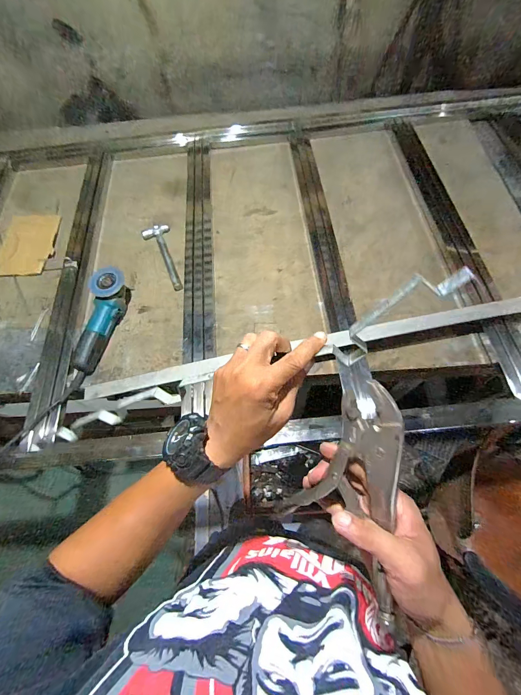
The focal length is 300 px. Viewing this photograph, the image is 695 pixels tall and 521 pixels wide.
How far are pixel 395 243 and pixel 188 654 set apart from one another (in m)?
1.009

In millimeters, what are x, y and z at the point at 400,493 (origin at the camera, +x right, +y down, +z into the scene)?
(131, 136, 282)

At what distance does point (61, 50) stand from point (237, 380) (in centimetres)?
223.0

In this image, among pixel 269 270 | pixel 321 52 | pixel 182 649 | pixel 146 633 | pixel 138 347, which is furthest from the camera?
pixel 321 52

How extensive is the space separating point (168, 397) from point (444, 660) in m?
0.376

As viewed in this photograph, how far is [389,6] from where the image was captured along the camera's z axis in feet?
4.596

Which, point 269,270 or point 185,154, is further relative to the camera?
point 185,154

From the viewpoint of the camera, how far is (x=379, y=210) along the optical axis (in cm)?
100.4

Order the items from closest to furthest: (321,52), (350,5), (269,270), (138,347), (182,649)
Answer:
(182,649) → (138,347) → (269,270) → (350,5) → (321,52)

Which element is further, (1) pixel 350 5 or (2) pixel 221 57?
(2) pixel 221 57

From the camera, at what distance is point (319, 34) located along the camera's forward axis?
1500 mm

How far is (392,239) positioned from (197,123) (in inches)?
37.98

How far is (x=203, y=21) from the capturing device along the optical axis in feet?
5.055

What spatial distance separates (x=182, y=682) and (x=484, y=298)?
0.946m

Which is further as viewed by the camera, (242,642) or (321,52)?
(321,52)

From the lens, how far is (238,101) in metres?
1.800

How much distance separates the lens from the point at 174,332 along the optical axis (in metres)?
0.849

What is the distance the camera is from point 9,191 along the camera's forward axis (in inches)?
42.53

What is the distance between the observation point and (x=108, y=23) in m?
1.494

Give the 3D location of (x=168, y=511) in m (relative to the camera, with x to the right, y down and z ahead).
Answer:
(-0.098, 0.175, 0.323)

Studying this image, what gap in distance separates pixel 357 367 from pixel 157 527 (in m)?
0.568

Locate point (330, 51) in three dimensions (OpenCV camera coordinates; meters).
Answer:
(0.353, -1.500, 1.531)

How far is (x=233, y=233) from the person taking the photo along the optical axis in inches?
39.18
